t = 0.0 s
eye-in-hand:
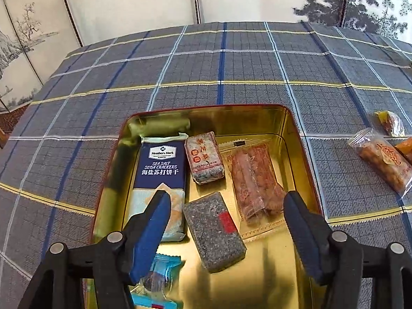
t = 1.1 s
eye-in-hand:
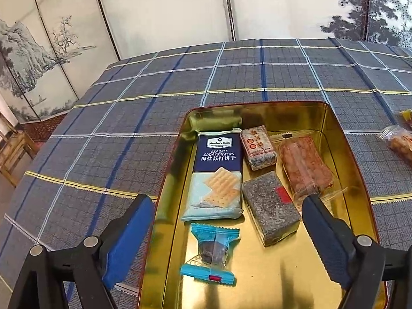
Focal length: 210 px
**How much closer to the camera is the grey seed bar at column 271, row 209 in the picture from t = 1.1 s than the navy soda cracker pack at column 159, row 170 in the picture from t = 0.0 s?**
31 mm

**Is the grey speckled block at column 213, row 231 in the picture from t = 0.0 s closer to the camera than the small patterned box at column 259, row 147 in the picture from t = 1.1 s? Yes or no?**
Yes

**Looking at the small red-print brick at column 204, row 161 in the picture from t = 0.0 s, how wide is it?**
32 mm

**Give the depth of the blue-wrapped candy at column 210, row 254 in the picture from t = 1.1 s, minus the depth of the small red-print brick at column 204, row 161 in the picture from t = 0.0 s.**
-51 mm

